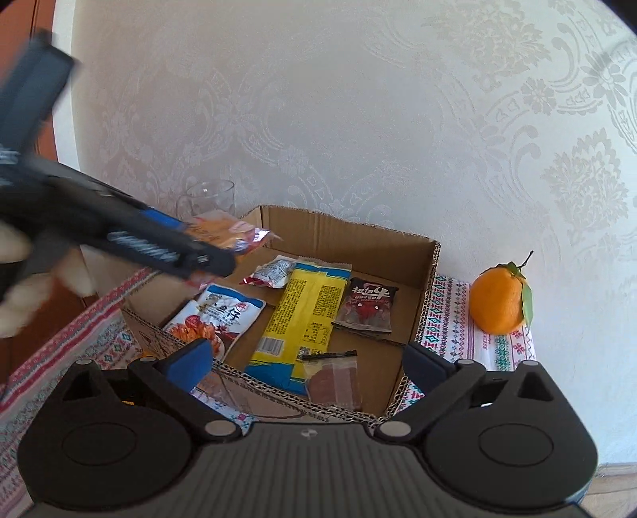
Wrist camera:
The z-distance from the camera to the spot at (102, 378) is 69 millimetres.
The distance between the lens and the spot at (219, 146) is 449 millimetres.
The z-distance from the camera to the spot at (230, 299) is 323 millimetres.
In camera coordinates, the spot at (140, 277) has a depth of 391 millimetres.
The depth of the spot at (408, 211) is 381 millimetres.
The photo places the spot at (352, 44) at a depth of 290 millimetres.
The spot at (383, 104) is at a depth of 321 millimetres.
